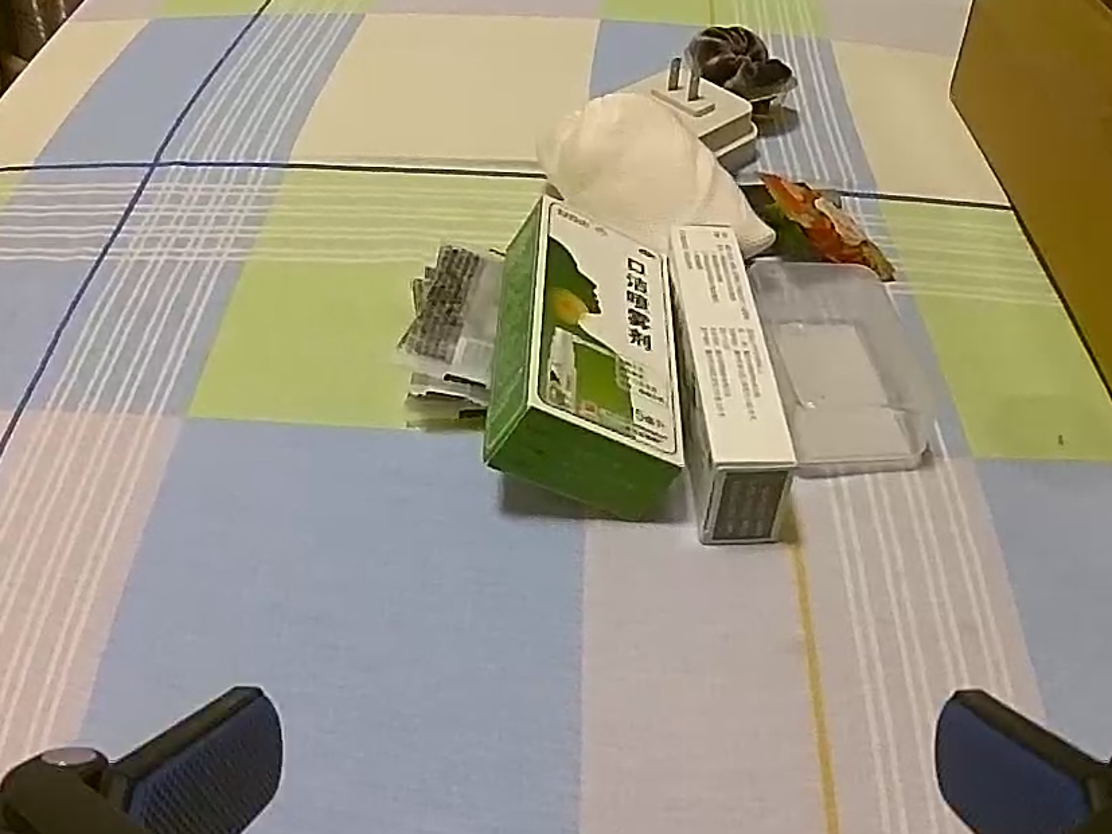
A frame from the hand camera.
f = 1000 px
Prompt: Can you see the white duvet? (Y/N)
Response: N

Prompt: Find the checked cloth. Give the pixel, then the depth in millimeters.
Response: (x=312, y=542), 310 mm

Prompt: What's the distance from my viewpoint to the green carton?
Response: ~317 mm

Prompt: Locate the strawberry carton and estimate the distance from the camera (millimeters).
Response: strawberry carton not visible

